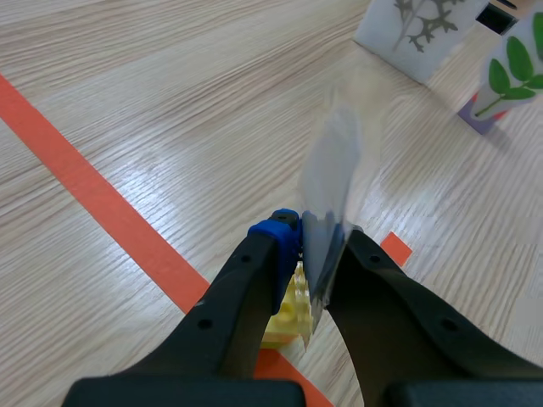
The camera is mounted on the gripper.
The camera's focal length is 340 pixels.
**Question:** Judge whether the purple-based leaf card seen at (509, 71) lies more than 19 cm away from the camera. Return a boolean.
**Answer:** true

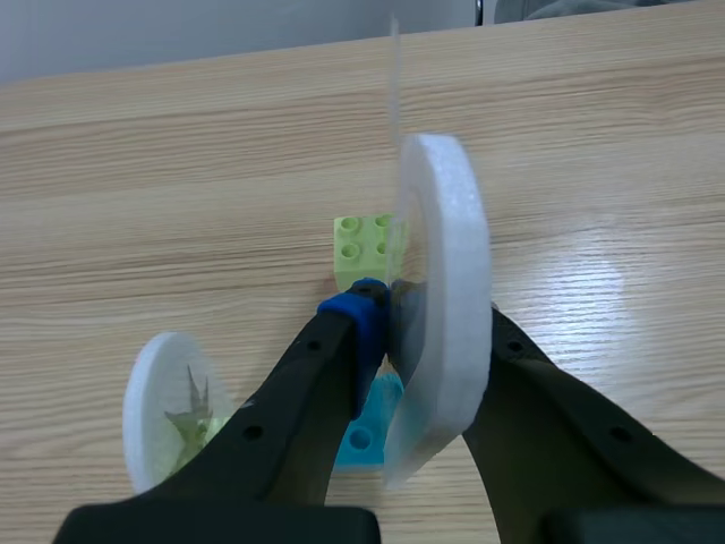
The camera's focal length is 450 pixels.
**Question:** Judge whether the spot at (589, 43) lies more than 80 cm away from the camera. Return a boolean.
**Answer:** false

